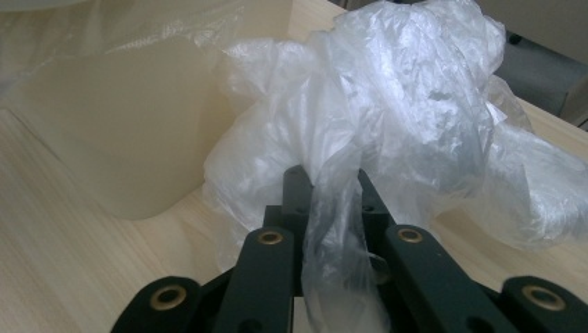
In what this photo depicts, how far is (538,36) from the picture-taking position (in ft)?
3.682

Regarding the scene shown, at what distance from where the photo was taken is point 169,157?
0.158 m

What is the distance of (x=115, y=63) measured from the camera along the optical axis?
102 mm

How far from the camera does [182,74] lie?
0.418 ft

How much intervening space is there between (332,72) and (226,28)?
0.050 m

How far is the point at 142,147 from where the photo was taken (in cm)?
14.0

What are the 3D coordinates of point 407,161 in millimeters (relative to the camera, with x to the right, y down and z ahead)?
(47, -2, 125)

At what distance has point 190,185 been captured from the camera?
0.192 metres

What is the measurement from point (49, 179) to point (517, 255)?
0.314m

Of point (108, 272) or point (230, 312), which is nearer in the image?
point (230, 312)

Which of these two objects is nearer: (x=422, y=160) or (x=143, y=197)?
(x=422, y=160)

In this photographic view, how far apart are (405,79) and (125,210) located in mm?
163

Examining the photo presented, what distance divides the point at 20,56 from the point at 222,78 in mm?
71

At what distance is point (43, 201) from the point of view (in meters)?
0.181

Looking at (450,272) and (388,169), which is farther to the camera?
(388,169)

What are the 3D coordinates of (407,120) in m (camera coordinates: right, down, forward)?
(0.048, -0.020, 0.127)

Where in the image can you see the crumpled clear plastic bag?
(408, 104)

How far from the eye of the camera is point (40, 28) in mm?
82
